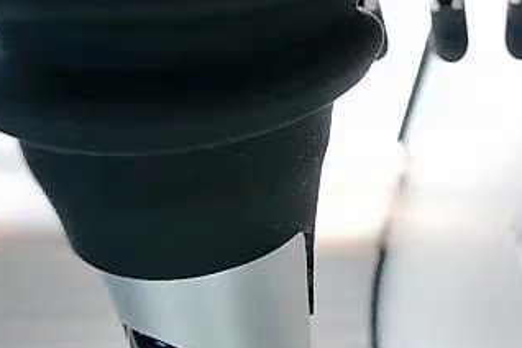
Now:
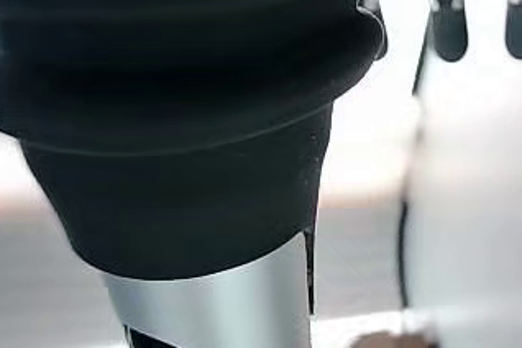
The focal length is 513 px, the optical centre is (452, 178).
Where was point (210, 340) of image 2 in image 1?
on the gripper
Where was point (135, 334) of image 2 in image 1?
on the gripper
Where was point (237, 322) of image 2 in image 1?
on the gripper
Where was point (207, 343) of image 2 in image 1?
on the gripper
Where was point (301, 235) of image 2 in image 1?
on the gripper
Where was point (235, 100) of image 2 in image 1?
on the gripper
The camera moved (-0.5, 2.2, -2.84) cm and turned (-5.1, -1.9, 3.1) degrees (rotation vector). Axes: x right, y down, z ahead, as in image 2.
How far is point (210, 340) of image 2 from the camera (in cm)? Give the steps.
In image 1: it moves with the camera, so can't triangulate
Depth by eye ≈ 6.2 cm
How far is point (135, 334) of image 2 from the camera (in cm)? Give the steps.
In image 1: it moves with the camera, so can't triangulate
Depth by eye ≈ 6.2 cm
